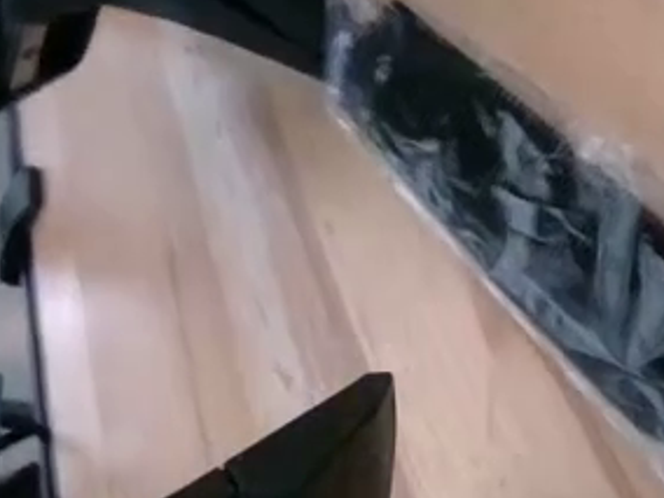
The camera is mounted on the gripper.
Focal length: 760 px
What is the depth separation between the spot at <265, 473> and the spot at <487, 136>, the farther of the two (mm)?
70
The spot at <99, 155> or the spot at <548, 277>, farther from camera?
spot at <99, 155>
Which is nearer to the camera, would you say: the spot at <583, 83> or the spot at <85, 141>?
spot at <583, 83>
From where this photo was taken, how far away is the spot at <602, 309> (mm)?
119
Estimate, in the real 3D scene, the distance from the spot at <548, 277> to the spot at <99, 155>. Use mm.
247
